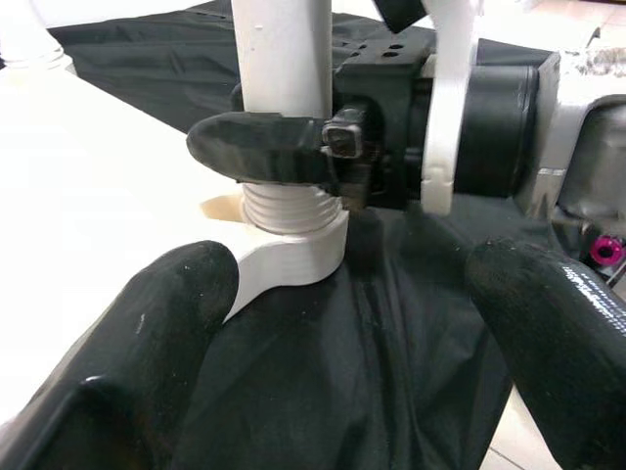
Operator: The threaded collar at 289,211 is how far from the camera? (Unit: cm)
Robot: 17.8 cm
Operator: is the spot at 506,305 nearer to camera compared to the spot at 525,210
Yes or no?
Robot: Yes
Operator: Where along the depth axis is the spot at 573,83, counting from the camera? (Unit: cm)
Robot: 10.8 cm
